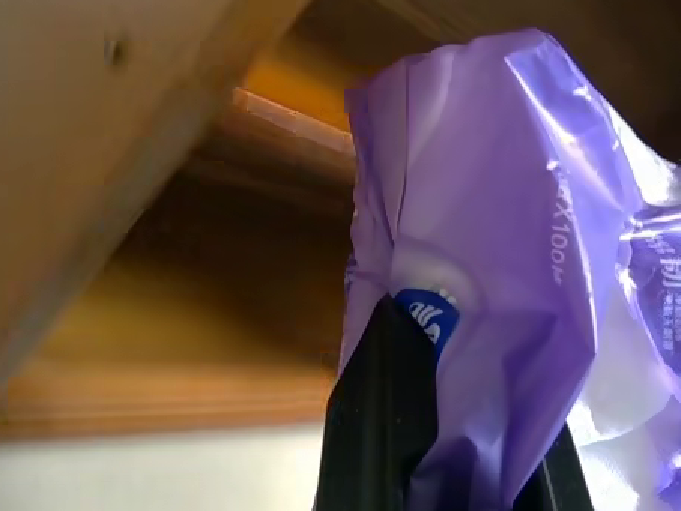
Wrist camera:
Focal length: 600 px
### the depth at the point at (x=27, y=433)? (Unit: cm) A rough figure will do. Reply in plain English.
It's 21 cm away.

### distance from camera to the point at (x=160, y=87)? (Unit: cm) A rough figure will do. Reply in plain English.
The depth is 11 cm.

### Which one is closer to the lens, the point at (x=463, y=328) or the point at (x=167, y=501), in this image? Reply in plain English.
The point at (x=463, y=328) is closer.

